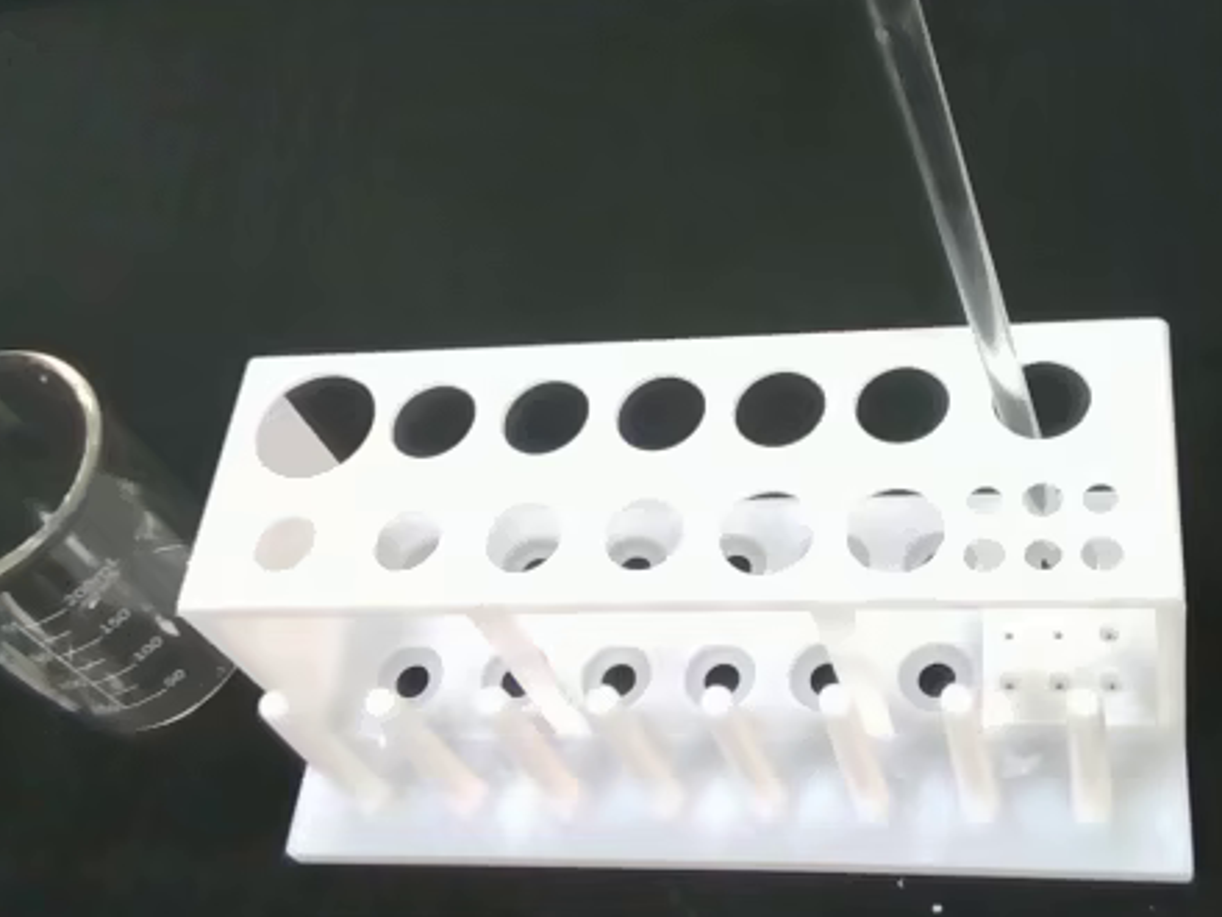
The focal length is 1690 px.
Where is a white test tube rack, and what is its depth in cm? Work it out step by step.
Position in the image: (481, 579)
Edge pixels: (196, 622), (1184, 599)
Size in pixels = √((1184 − 196)² + (622 − 599)²) = 988 px
Real size ≈ 22.5 cm
Depth = focal length × real size ÷ size in pixels = 1690 × 22.5 ÷ 988 = 38.5 cm
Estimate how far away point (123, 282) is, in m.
0.579
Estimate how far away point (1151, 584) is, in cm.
34.6
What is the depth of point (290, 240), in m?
0.575
